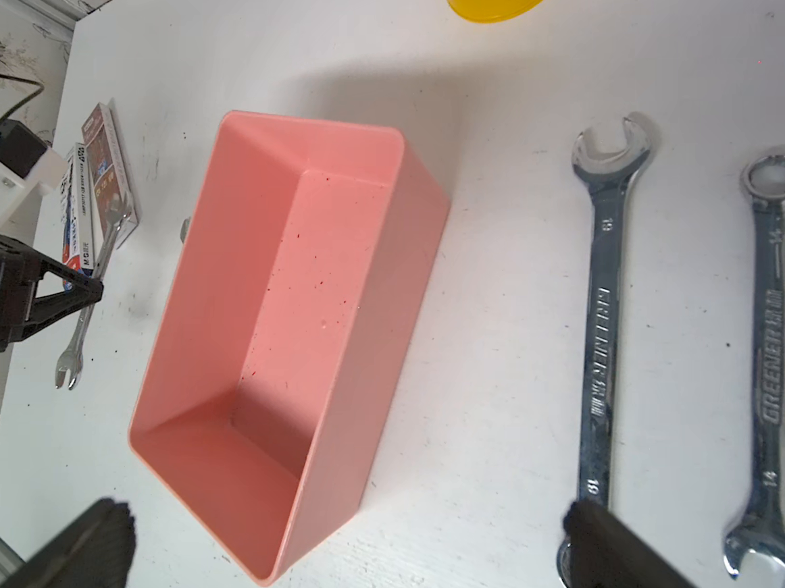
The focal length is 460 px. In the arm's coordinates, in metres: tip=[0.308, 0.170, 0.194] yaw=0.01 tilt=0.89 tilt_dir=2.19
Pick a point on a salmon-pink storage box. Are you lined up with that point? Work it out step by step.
Salmon-pink storage box: at (385, 320)
Where the gripper would land if lowered straight down: (536, 439)
Error right in the picture ~ -0.067 m
Error up in the picture ~ 0.060 m
Picture right, in the arm's axes = (cos(yaw), sin(yaw)) = (cos(0.01), sin(0.01)) = (1.000, 0.010)
Picture up, in the arm's axes = (-sin(yaw), cos(yaw)) = (-0.010, 1.000)
Move = error right * picture right + error up * picture up = -0.067 * (1.000, 0.010) + 0.060 * (-0.010, 1.000) = (-0.068, 0.059) m
New position = tip + move = (0.308, 0.170) + (-0.068, 0.059) = (0.240, 0.229) m
Length of the move = sqrt((-0.068)**2 + 0.059**2) = 0.090 m
Lined up (within 0.02 m)? 0.090 >= 0.02, so no
